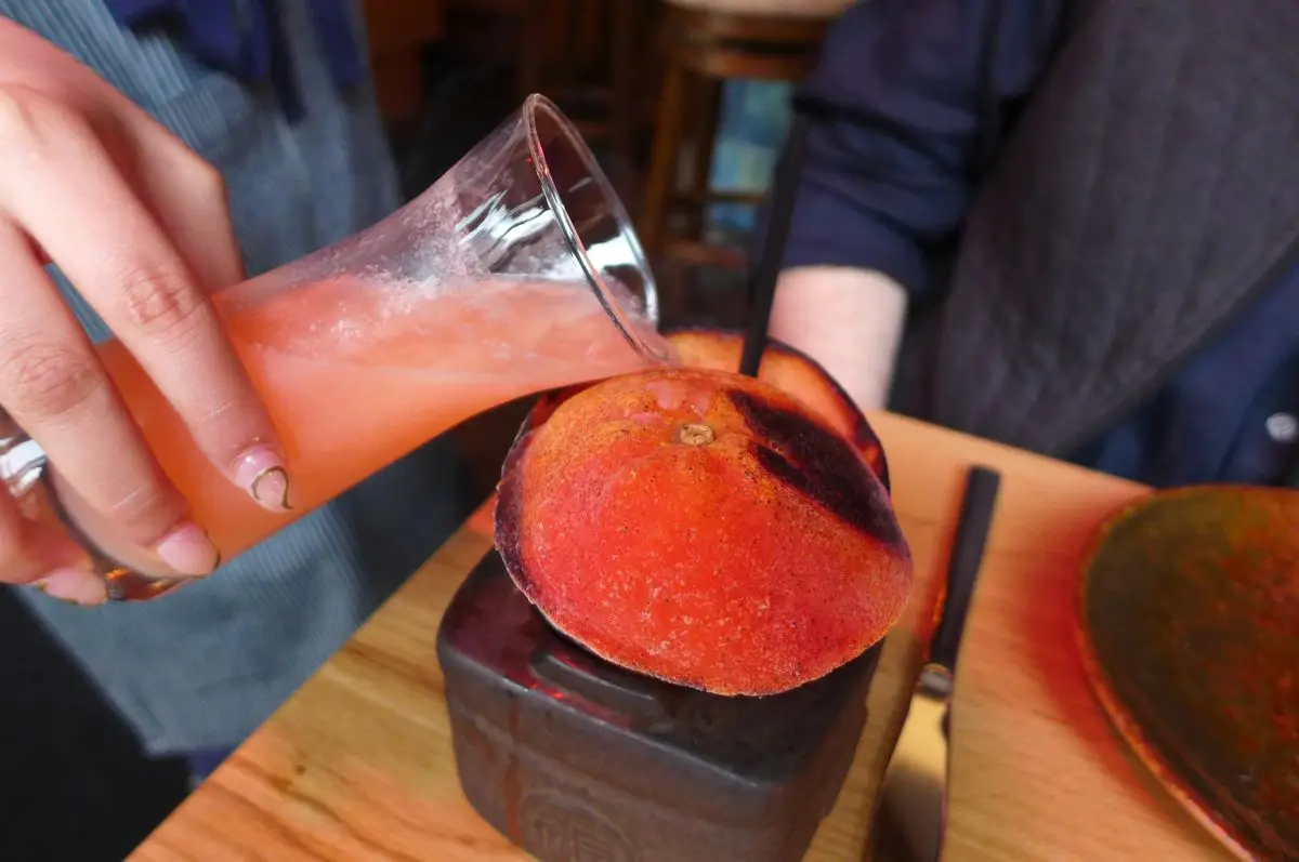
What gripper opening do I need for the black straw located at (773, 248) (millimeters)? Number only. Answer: 6
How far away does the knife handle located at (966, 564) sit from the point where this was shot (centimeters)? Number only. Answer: 37.8
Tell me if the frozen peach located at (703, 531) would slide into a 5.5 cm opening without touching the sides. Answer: no
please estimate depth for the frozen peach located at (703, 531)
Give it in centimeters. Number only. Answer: 26.6
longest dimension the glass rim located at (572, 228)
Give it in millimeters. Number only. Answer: 77
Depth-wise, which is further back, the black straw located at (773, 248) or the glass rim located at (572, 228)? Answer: black straw
